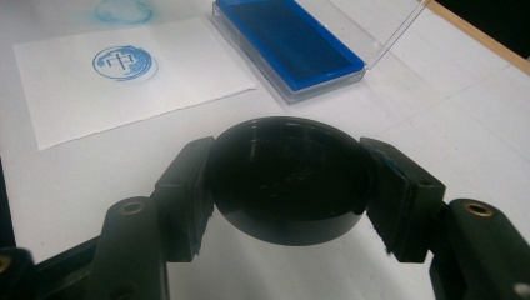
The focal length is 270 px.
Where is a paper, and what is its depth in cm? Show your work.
Location: (109, 78)
Edges: (26, 98), (224, 50)
Size in pixels = sqrt((224 - 26)**2 + (98 - 50)**2) = 204 px
Physical size ~ 14.7 cm
Depth = focal length * physical size / size in pixels = 270 * 14.7 / 204 = 19.5 cm
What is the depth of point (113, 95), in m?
0.190
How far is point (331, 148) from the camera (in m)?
0.109
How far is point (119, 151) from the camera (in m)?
0.166
